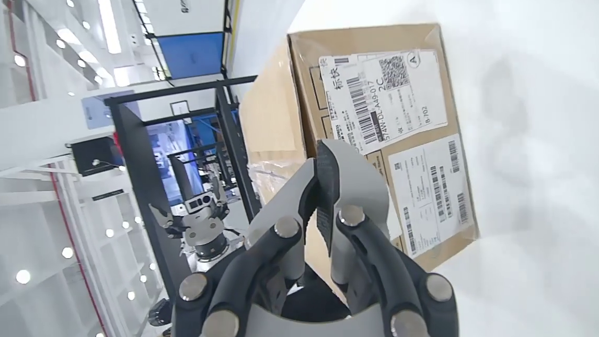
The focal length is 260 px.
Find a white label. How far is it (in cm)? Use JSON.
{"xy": [428, 173], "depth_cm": 23.9}
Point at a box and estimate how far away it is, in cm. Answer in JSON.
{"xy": [375, 89], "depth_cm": 21.5}
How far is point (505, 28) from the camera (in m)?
0.199
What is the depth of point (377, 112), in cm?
21.6
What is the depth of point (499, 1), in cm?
19.6
